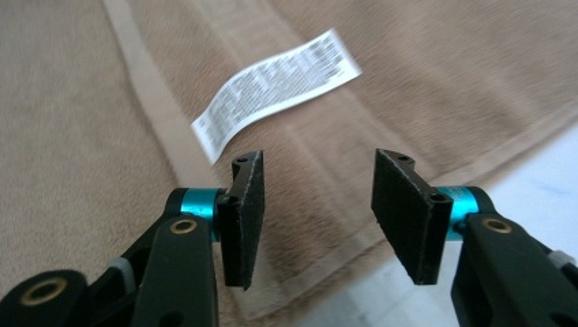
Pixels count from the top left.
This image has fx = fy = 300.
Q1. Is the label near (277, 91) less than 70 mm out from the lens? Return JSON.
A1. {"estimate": false}

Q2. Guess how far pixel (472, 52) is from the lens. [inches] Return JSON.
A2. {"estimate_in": 6.6}

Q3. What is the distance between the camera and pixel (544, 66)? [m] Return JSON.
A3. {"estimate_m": 0.160}

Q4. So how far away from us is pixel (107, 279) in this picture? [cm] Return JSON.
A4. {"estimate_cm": 6.1}

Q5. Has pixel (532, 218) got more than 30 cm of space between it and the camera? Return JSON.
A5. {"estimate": false}

